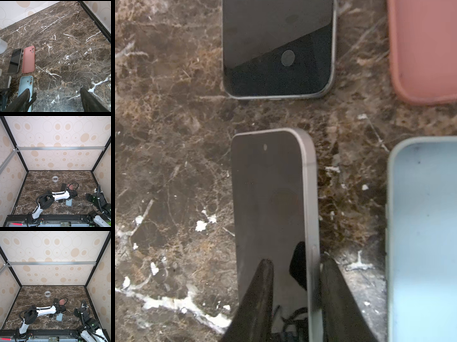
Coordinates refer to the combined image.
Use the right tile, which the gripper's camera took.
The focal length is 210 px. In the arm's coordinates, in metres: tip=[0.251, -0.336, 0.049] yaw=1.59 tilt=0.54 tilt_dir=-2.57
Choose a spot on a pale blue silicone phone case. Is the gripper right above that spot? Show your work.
Pale blue silicone phone case: pixel (455, 258)
Where the gripper would land: (294, 273)
Error right in the picture ≈ 0.074 m
Error up in the picture ≈ 0.002 m
Picture right, in the arm's axes = (cos(yaw), sin(yaw)) = (cos(1.59), sin(1.59)) = (-0.019, 1.000)
Picture up, in the arm's axes = (-sin(yaw), cos(yaw)) = (-1.000, -0.019)
Move = error right · picture right + error up · picture up = 0.074 · (-0.019, 1.000) + 0.002 · (-1.000, -0.019) = (-0.003, 0.074) m
Goal = tip + move = (0.251, -0.336) + (-0.003, 0.074) = (0.248, -0.262) m
Length of the move = √((-0.003)² + 0.074²) = 0.074 m
Lined up (within 0.02 m)? 0.074 ≥ 0.02, so no
